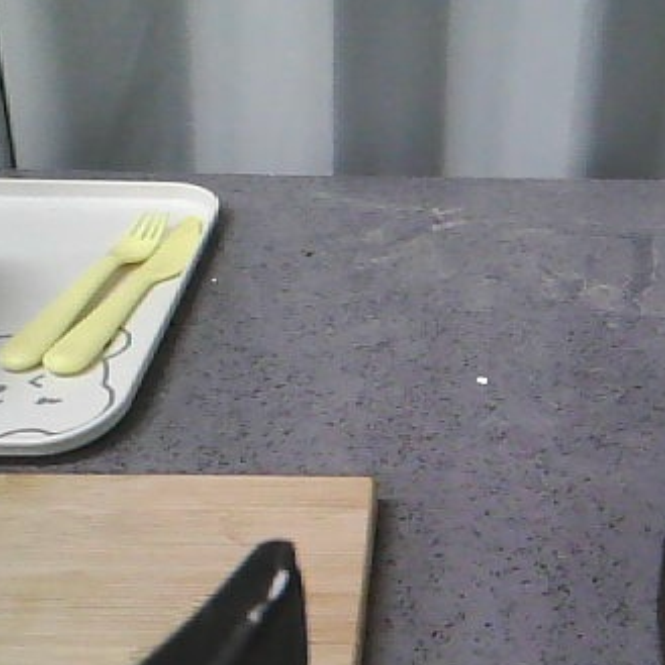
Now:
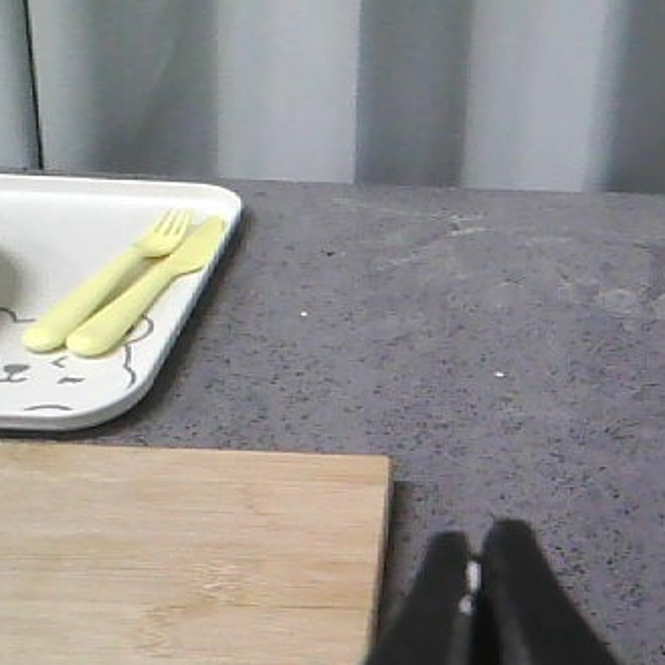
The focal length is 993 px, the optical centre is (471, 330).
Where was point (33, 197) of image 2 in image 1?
[5, 201]
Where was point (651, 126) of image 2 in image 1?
[633, 110]
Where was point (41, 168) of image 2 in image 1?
[14, 169]
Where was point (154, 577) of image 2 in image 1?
[136, 615]
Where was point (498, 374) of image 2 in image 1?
[481, 381]
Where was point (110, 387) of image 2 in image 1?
[88, 407]
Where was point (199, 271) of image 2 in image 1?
[177, 277]
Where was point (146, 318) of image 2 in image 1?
[124, 330]
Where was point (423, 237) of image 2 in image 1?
[404, 233]
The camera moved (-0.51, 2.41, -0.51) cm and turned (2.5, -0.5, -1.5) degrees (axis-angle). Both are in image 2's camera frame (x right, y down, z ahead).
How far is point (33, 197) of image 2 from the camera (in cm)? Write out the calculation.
Same point in image 1: (5, 201)
Lens distortion: small
With the camera's turn undone = (5, 201) rotated by (-2.5, 0.5, 1.5) degrees = (21, 233)
Shift in y = 233 - 197 = 36 px
Pixels from centre = 233 - 330 = -97 px
Depth = (focal length * move down - pixels from centre * move ahead) / shift = (993 * 2.41 - (-97) * (-0.51)) / 36 = (2393.13 - 49.47) / 36 = 2343.66 / 36 = 65.1 cm
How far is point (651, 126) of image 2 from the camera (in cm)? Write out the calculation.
Same point in image 1: (633, 110)
Lens distortion: small
With the camera's turn undone = (633, 110) rotated by (-2.5, 0.5, 1.5) degrees = (646, 159)
Shift in y = 159 - 126 = 33 px
Pixels from centre = 159 - 330 = -171 px
Depth = (focal length * move down - pixels from centre * move ahead) / shift = (993 * 2.41 - (-171) * (-0.51)) / 33 = (2393.13 - 87.21) / 33 = 2305.92 / 33 = 69.9 cm
